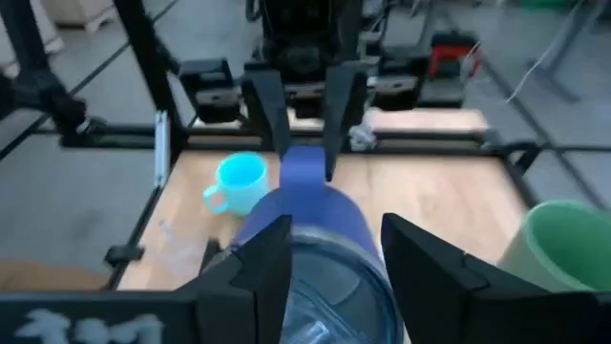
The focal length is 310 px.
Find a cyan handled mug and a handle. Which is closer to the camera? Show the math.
Cyan handled mug: at (242, 187), depth ≈ 51.1 cm
Handle: at (217, 209), depth ≈ 57.7 cm
Depths: 51.1 < 57.7
Answer: cyan handled mug
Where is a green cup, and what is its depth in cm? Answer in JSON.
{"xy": [539, 252], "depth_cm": 22.6}
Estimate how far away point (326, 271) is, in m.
0.142
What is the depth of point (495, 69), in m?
2.703
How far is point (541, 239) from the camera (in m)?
0.279
